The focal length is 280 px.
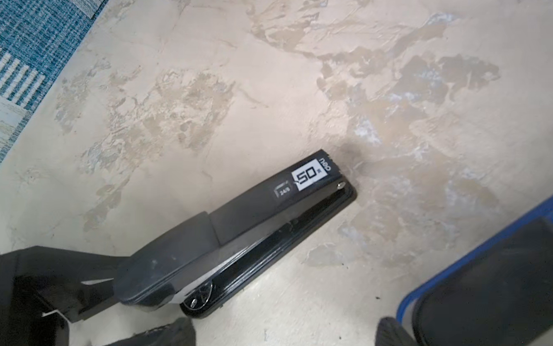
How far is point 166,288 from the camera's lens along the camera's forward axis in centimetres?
15.6

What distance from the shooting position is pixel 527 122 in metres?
0.161

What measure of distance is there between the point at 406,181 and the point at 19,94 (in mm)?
679

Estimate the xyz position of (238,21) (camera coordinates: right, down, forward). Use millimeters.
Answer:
(-43, -164, 328)

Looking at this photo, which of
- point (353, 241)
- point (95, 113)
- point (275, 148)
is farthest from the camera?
point (95, 113)

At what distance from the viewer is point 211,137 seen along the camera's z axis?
0.276m

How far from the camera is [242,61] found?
0.978 ft

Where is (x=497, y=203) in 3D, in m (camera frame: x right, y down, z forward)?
(0.124, 0.016, 0.153)

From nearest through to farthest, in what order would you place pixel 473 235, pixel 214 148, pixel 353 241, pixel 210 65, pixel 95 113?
pixel 473 235
pixel 353 241
pixel 214 148
pixel 210 65
pixel 95 113

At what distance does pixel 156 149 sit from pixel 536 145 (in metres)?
0.317

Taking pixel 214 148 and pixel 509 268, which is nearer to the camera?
pixel 509 268

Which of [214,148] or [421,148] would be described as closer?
[421,148]

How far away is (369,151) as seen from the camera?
0.198m

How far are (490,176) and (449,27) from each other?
0.114 metres

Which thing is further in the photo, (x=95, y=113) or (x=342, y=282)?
(x=95, y=113)

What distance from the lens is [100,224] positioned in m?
0.303

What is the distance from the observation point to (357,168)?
19.8 cm

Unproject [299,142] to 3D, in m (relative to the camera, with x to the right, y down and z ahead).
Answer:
(0.019, -0.023, 0.228)

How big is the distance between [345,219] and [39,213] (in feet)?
1.298

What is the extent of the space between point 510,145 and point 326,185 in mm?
110

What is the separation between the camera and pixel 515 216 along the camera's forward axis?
0.147 metres

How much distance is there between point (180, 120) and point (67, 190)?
0.181 meters

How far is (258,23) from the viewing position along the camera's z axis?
30.9 cm
